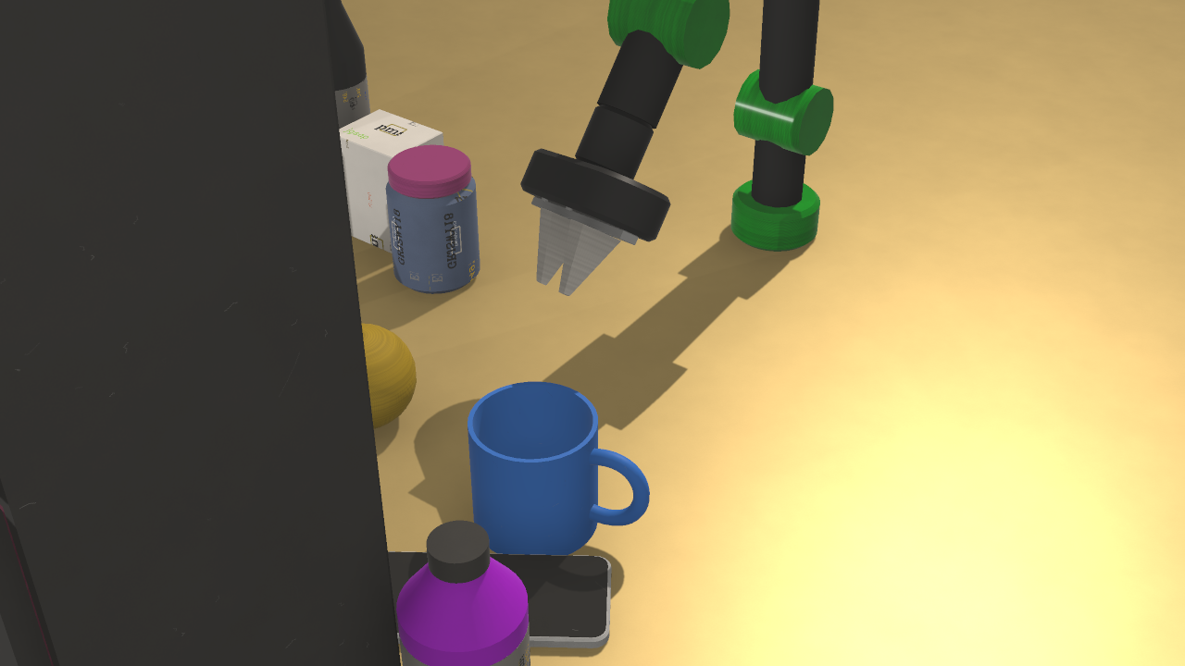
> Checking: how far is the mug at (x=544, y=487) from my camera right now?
Around 32.1 inches
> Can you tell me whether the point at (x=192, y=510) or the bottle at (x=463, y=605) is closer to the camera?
The point at (x=192, y=510)
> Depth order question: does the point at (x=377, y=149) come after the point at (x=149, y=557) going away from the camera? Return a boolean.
True
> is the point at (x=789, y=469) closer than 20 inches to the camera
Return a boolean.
False
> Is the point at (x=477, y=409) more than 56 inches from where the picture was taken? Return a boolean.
False
